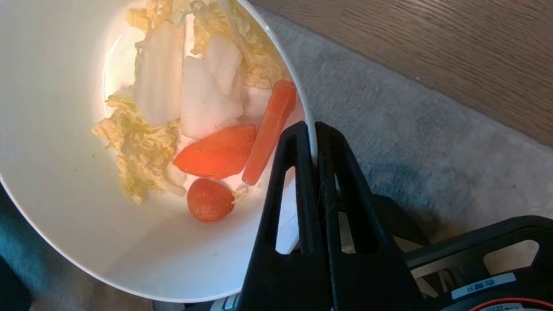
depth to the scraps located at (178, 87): 0.154 m
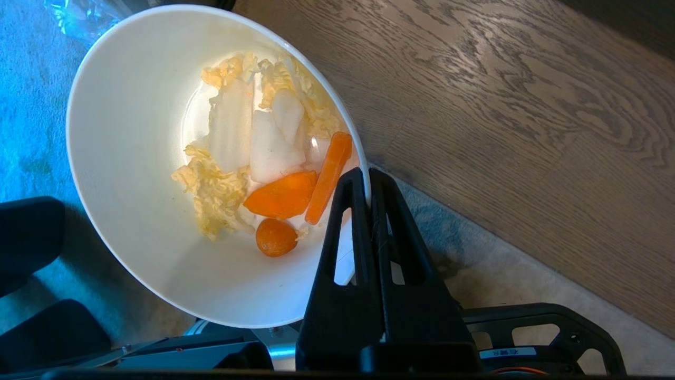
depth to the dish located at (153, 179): 0.160 m
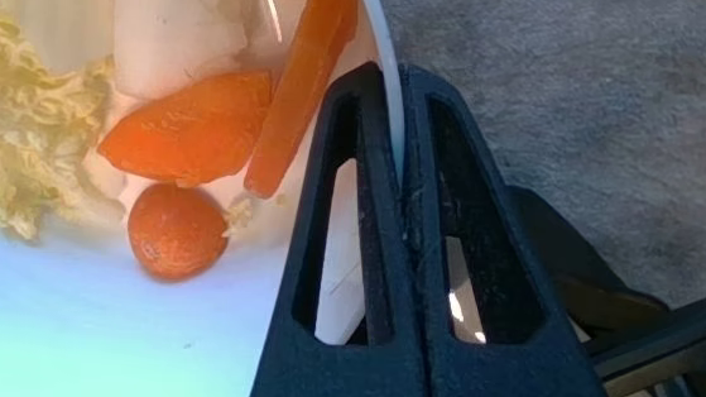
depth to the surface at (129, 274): 0.170 m
